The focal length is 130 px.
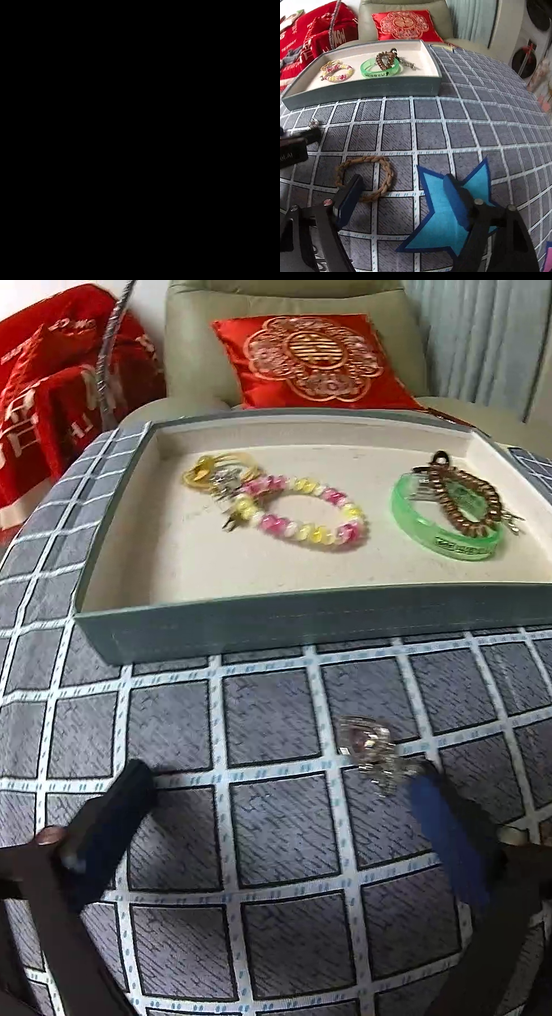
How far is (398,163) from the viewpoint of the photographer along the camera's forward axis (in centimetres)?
12.8

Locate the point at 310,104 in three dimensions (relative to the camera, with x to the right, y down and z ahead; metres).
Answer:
(-0.180, -0.059, 0.163)

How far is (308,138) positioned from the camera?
0.359 feet

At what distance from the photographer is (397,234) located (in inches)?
3.53

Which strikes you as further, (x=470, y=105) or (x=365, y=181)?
(x=470, y=105)

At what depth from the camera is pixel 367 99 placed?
0.584ft

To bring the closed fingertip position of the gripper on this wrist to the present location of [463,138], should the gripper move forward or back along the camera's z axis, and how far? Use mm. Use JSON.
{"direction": "forward", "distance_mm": 25}

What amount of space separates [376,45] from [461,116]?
288mm

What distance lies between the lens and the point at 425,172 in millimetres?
125

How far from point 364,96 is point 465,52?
37.3 centimetres

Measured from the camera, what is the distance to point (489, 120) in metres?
0.174

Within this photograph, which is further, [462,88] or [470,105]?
[462,88]

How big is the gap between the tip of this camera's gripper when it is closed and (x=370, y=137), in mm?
60

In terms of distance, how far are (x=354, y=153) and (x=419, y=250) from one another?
0.122m

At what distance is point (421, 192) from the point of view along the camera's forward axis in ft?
0.374

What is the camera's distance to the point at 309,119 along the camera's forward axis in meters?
0.153

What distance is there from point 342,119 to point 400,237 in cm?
15.9

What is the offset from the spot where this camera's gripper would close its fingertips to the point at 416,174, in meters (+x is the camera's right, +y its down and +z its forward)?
(0.013, -0.005, -0.003)

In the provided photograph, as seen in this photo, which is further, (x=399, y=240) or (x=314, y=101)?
(x=314, y=101)

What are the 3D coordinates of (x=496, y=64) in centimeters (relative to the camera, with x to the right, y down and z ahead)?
(29.0, -25.2, 33.5)

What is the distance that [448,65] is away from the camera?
262mm

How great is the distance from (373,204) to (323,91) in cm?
17.3

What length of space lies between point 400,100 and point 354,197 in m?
0.140

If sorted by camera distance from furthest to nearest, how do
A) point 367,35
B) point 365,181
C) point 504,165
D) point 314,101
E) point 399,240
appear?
point 367,35 > point 314,101 > point 504,165 > point 365,181 > point 399,240

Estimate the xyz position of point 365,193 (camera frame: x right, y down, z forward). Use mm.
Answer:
(-48, 55, 108)

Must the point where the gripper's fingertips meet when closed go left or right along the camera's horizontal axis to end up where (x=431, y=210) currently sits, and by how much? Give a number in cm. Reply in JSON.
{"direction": "right", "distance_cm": 2.9}

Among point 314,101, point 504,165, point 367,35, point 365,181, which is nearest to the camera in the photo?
point 365,181
